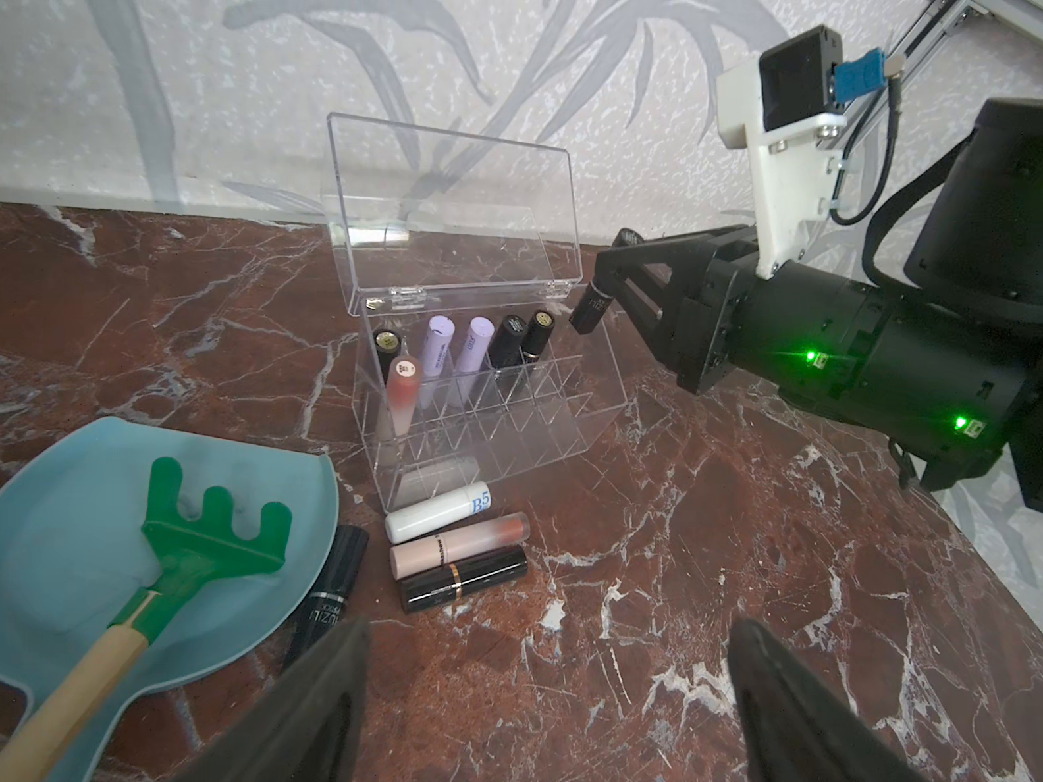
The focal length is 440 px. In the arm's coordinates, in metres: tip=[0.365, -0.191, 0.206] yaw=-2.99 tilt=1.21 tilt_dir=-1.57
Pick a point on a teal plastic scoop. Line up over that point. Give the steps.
Teal plastic scoop: pixel (41, 507)
Where the gripper would land: (405, 738)
Gap right in the picture ≈ -0.200 m
Gap up in the picture ≈ 0.082 m
Picture right, in the arm's axes = (cos(yaw), sin(yaw)) = (cos(-2.99), sin(-2.99)) = (-0.989, -0.151)
Picture up, in the arm's axes = (-sin(yaw), cos(yaw)) = (0.151, -0.989)
Move = gap right · picture right + gap up · picture up = -0.200 · (-0.989, -0.151) + 0.082 · (0.151, -0.989) = (0.210, -0.051) m
Target = tip + move = (0.365, -0.191) + (0.210, -0.051) = (0.575, -0.242) m
Length of the move = √(0.210² + (-0.051)²) = 0.216 m
Lined up to begin with (within 0.02 m)? 0.216 ≥ 0.02, so no
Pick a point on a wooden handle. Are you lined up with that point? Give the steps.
Wooden handle: pixel (80, 694)
Where the gripper would land: (405, 738)
Gap right in the picture ≈ -0.131 m
Gap up in the picture ≈ 0.006 m
Picture right, in the arm's axes = (cos(yaw), sin(yaw)) = (cos(-2.99), sin(-2.99)) = (-0.989, -0.151)
Picture up, in the arm's axes = (-sin(yaw), cos(yaw)) = (0.151, -0.989)
Move = gap right · picture right + gap up · picture up = -0.131 · (-0.989, -0.151) + 0.006 · (0.151, -0.989) = (0.130, 0.014) m
Target = tip + move = (0.365, -0.191) + (0.130, 0.014) = (0.495, -0.177) m
Length of the move = √(0.130² + 0.014²) = 0.131 m
Lined up (within 0.02 m)? 0.131 ≥ 0.02, so no
